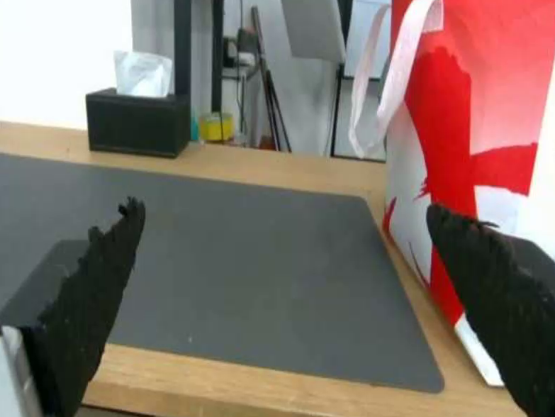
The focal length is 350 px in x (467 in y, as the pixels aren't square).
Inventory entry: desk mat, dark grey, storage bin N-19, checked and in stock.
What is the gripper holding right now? Nothing
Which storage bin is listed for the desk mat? The desk mat is listed under storage bin N-19.
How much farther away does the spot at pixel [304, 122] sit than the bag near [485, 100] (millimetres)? 2671
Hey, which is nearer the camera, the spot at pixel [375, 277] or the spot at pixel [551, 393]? spot at pixel [551, 393]
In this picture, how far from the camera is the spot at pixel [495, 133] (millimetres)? 287
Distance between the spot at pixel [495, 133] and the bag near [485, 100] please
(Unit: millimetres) 23
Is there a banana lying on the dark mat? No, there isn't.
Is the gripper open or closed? The gripper is open.
